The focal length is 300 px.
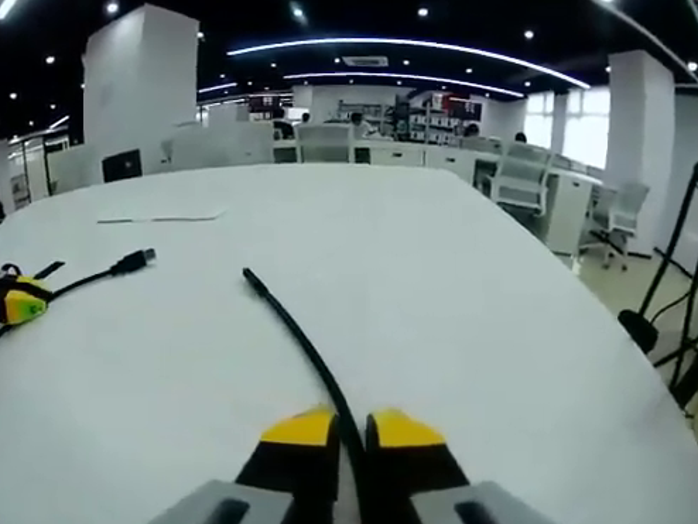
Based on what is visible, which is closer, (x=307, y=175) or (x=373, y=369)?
(x=373, y=369)

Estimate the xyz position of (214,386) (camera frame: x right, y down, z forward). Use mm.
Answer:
(-70, 64, 132)

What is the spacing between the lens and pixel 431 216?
40.8 cm

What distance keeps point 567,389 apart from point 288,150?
2647 millimetres

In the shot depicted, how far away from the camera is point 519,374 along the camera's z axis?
139 mm

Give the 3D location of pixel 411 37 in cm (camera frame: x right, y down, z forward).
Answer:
(101.9, -367.6, 375.8)

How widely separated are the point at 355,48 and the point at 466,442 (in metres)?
6.205

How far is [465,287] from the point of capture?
9.05 inches

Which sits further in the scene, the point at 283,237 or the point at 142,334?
the point at 283,237

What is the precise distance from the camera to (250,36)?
11.851 ft

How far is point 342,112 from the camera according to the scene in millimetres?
5493

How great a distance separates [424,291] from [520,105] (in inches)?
279.35

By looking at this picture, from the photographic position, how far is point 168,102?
2382mm

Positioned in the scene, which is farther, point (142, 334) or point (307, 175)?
point (307, 175)

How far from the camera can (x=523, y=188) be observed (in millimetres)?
2005

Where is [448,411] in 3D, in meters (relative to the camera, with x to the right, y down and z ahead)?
(0.047, 0.071, 0.123)

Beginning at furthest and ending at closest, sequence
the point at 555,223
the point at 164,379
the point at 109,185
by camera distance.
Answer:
the point at 555,223 → the point at 109,185 → the point at 164,379

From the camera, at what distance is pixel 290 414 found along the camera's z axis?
12.1 centimetres

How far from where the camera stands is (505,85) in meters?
5.124

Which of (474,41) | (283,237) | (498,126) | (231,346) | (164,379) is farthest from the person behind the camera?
(498,126)

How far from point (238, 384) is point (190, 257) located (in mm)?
188

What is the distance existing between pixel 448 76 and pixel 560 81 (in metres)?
2.438

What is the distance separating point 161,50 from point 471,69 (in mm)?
5787
